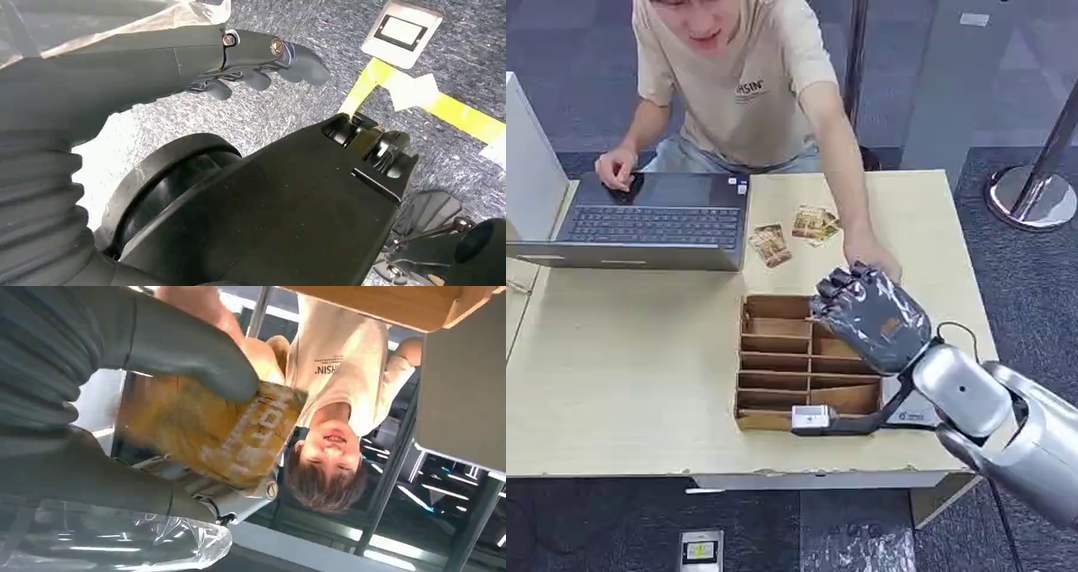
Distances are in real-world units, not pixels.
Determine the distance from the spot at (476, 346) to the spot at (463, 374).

Close to 3.2 cm.

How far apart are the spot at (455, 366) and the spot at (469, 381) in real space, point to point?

Approximately 1.6 cm.

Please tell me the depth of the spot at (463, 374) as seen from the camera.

Its depth is about 21.2 cm.

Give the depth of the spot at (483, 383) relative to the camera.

The depth is 21.0 cm.

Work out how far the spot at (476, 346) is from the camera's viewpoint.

Close to 21.9 cm.

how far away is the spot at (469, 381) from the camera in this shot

It's 21.1 cm away.

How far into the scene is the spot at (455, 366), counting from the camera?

Its depth is about 21.3 cm.

